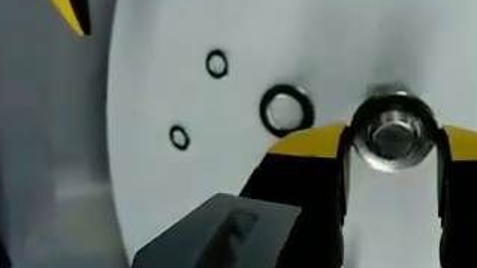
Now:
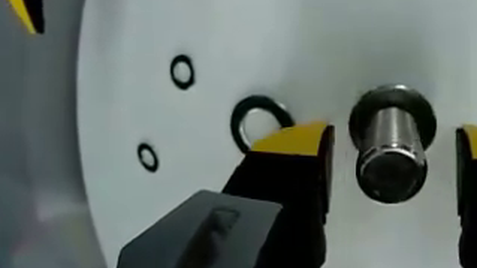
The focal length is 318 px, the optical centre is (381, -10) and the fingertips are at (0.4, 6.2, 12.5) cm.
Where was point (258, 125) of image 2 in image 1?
[283, 110]
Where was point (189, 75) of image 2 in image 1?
[223, 67]
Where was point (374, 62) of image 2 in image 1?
[383, 58]
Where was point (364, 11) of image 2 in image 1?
[374, 19]
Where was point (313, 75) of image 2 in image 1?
[331, 68]
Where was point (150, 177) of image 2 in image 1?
[180, 155]
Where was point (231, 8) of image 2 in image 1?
[260, 11]
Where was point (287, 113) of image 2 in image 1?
[308, 99]
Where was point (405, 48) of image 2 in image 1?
[408, 49]
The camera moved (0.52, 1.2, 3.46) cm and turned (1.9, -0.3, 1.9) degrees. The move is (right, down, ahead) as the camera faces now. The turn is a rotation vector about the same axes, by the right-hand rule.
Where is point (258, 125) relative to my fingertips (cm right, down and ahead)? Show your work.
Same point in image 1: (283, 110)
Lens distortion: too large to triangulate
Depth ≈ 13.7 cm
Right of the camera ≈ -6.0 cm
Down from the camera ≈ 6.6 cm
From the fingertips = (right, down, depth) − fingertips = (-6.0, 6.6, 13.7) − (0.4, 6.2, 12.5) = (-6.4, 0.4, 1.2) cm
Between the fingers? no
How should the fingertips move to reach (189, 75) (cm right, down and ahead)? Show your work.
Same point in image 1: (223, 67)
Lens distortion: too large to triangulate
Depth ≈ 14.3 cm
Right of the camera ≈ -10.3 cm
Down from the camera ≈ 4.5 cm
From the fingertips = (right, down, depth) − fingertips = (-10.3, 4.5, 14.3) − (0.4, 6.2, 12.5) = (-10.7, -1.7, 1.8) cm
Between the fingers? no
